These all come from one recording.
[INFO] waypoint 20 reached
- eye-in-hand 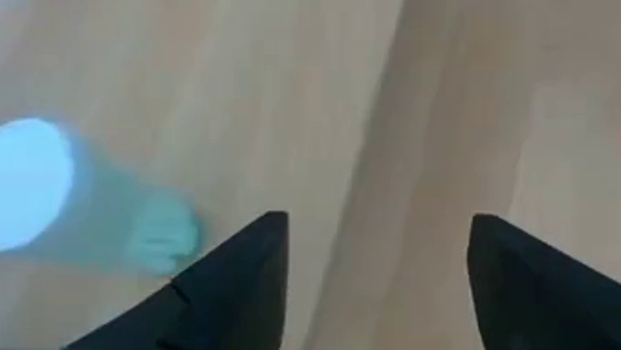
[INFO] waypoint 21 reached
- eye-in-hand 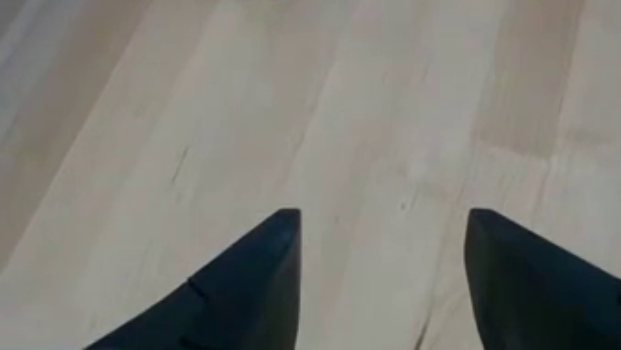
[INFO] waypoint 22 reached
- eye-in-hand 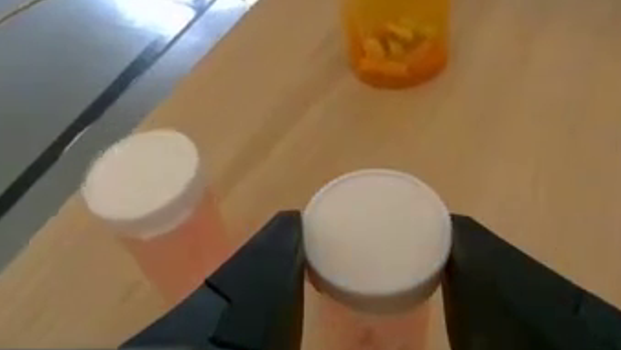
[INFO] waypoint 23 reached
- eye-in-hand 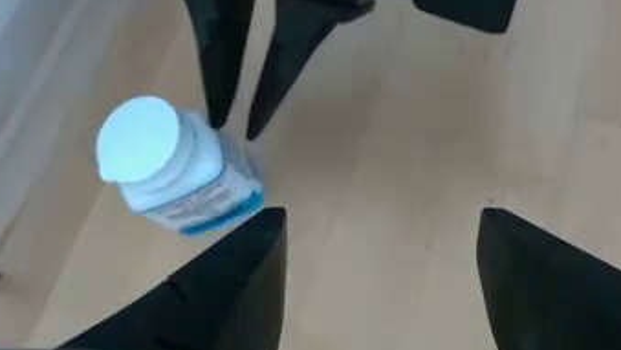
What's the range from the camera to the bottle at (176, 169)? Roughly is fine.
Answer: Approximately 10 in
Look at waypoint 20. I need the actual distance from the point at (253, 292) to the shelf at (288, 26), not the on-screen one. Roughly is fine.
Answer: Approximately 5 in
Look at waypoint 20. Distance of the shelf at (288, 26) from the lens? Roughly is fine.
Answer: Approximately 7 in
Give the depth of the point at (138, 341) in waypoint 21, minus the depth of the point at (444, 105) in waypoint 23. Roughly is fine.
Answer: -9 in
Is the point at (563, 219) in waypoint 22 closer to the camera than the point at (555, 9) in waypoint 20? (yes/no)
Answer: Yes
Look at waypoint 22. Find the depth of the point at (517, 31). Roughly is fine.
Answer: Approximately 9 in
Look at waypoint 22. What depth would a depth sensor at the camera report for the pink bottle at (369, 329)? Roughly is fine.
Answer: Approximately 4 in
